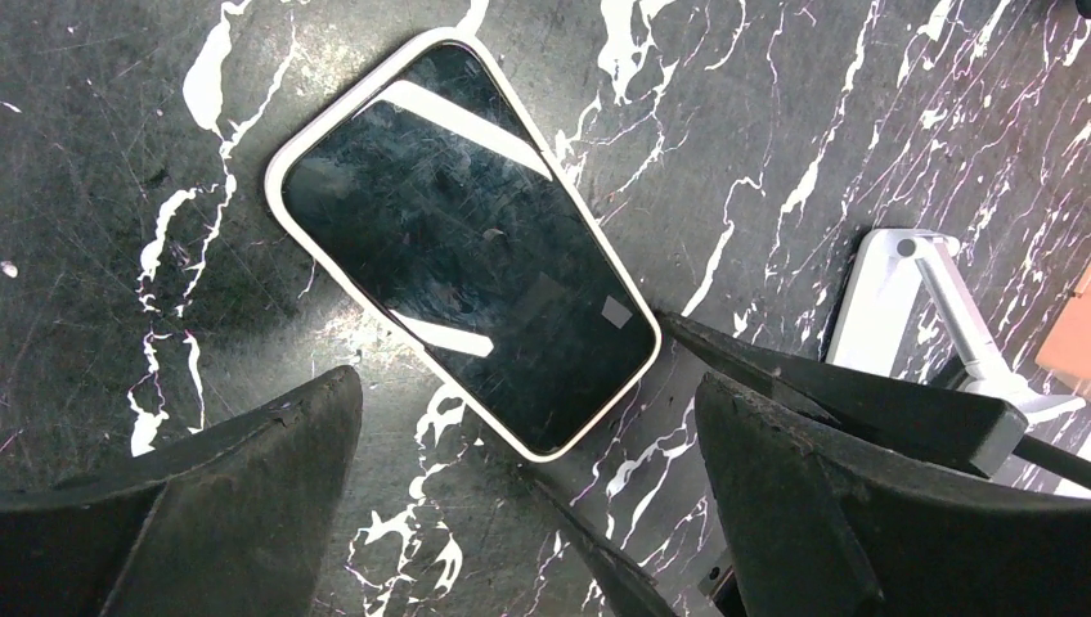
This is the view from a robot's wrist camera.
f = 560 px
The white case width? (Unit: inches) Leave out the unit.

3.1

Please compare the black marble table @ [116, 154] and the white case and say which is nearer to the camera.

black marble table

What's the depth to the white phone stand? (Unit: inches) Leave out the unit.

12.8

